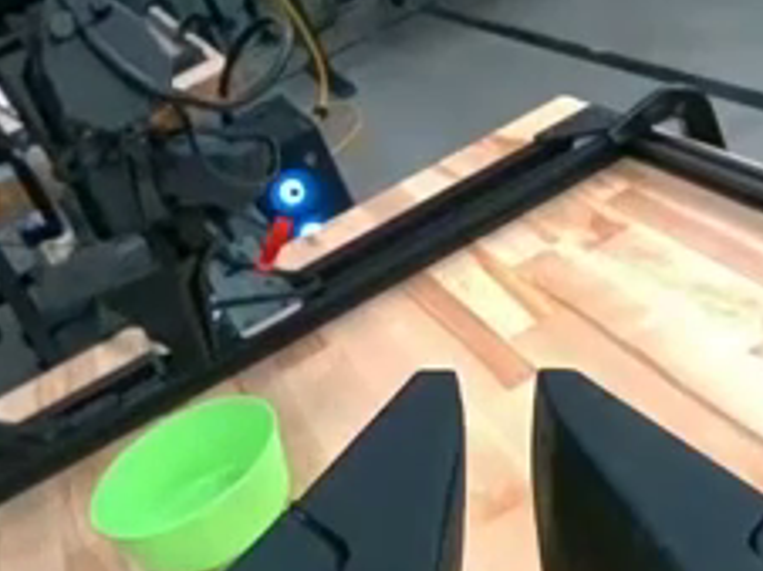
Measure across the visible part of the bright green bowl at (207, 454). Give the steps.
Physical span ≈ 11.2 cm
Opposite edges: (130, 553), (271, 412)
Apparent span = √((271 - 130)² + (553 - 412)²) = 199 px
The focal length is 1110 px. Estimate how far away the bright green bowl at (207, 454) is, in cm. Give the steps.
Distance from the camera = focal length · physical span / apparent span = 1110 · 11.2 / 199 = 62.5 cm
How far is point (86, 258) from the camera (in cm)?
59.6
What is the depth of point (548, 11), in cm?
428.7
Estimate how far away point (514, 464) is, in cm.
58.8
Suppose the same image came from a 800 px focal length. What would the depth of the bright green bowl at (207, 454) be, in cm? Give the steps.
Distance from the camera = focal length · physical span / apparent span = 800 · 11.2 / 199 = 45.0 cm
